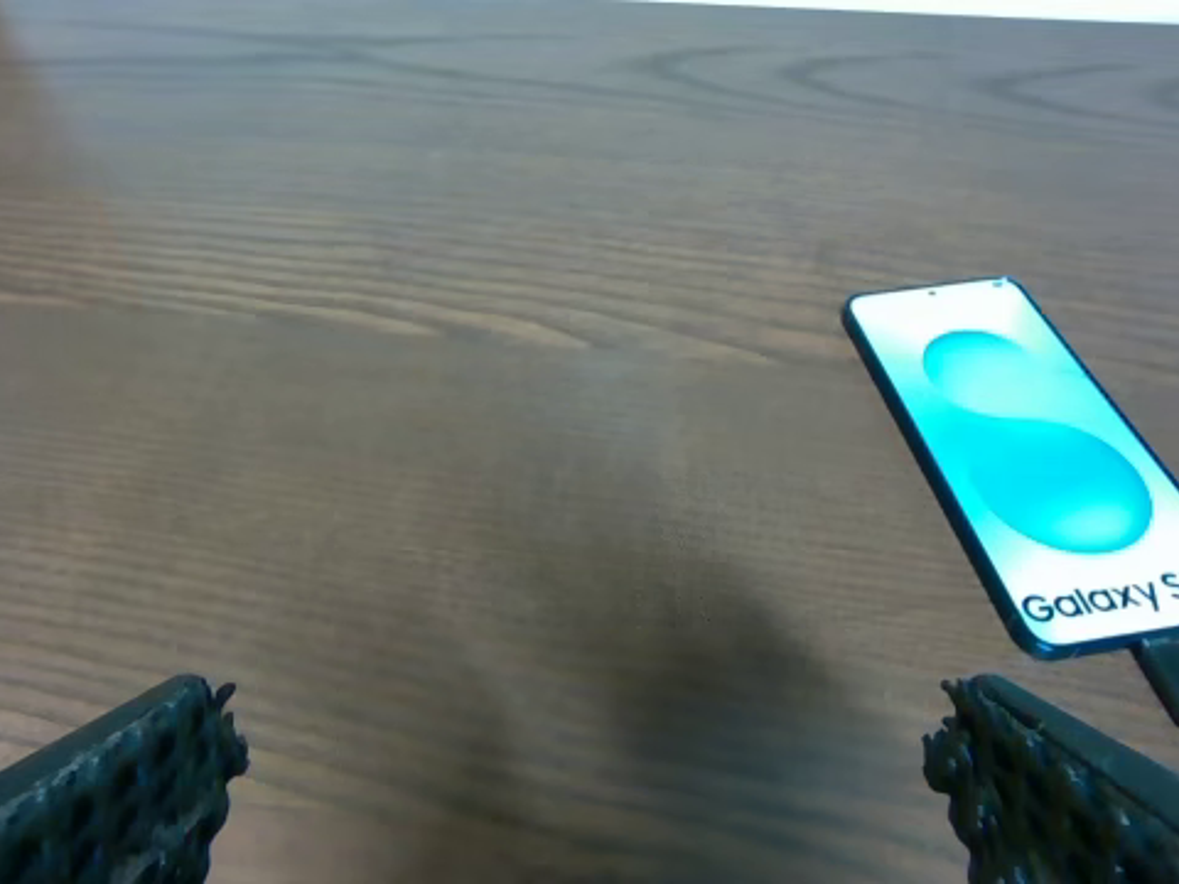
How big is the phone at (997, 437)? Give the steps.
True size ≈ 15.6 cm
Endpoints: (882, 292), (1156, 636)
Size in the image = √((1156 - 882)² + (636 - 292)²) = 440 px
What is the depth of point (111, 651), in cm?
23.4
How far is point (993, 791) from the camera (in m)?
0.082
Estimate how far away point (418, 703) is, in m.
0.223
